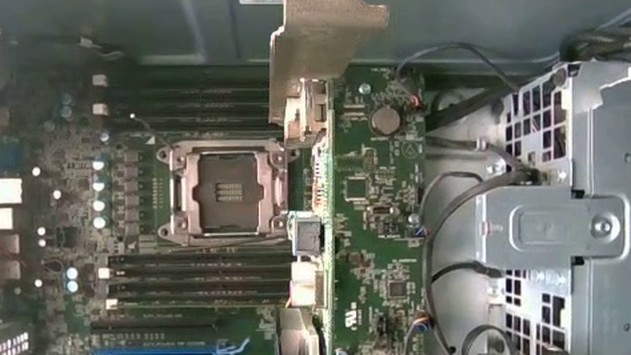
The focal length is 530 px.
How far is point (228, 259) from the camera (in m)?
0.379
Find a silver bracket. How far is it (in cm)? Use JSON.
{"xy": [534, 227], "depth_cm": 30.7}
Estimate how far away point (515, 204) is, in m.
0.306
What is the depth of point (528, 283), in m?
0.361
